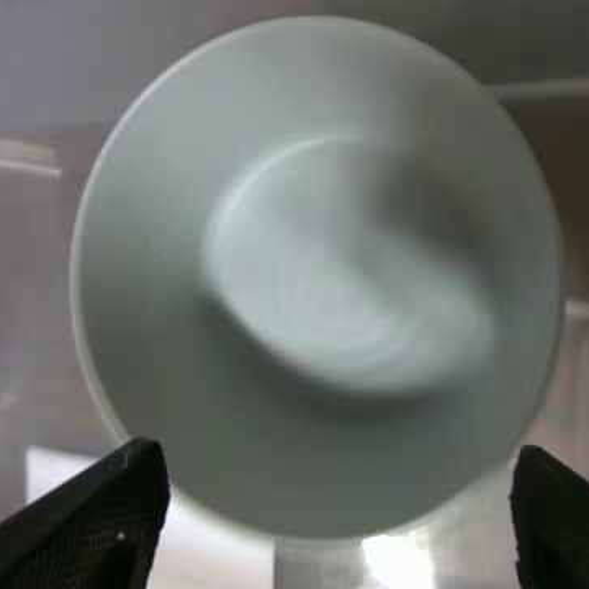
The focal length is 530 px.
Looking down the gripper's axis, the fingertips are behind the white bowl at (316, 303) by 8.6 centimeters.
